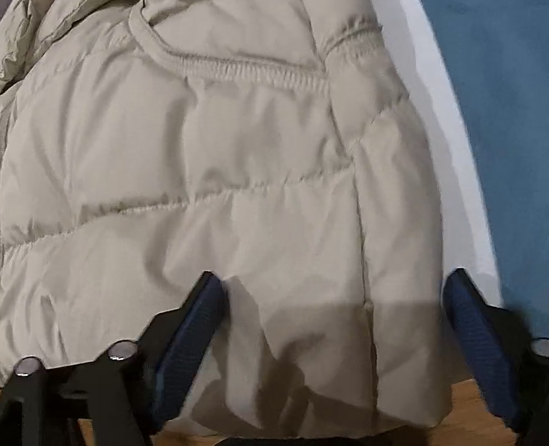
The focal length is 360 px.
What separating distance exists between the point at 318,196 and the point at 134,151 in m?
0.084

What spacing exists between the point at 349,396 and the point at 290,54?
0.123m

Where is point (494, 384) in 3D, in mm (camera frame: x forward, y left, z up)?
(67, -48, -39)

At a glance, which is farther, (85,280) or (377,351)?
(85,280)

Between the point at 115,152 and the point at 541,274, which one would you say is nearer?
the point at 541,274

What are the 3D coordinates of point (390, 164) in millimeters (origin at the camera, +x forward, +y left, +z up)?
(108, -36, 18)

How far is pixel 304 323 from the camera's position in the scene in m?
0.108

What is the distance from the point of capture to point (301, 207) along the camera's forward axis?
0.396 ft

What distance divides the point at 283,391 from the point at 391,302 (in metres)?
0.046

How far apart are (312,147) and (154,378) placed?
88 millimetres

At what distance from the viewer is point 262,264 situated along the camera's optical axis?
0.392 ft

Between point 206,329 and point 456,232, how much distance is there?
0.087 metres

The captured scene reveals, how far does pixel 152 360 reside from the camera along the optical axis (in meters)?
0.079

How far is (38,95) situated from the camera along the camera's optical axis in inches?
8.42

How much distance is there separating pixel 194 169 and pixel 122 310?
62mm

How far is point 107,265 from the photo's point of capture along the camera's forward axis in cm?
14.4

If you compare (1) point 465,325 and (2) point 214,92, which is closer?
(1) point 465,325

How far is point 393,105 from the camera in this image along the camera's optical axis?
0.113m

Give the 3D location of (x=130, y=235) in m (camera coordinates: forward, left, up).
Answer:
(0.143, 0.060, -0.006)

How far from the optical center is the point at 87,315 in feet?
0.460

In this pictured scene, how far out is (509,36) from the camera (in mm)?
120
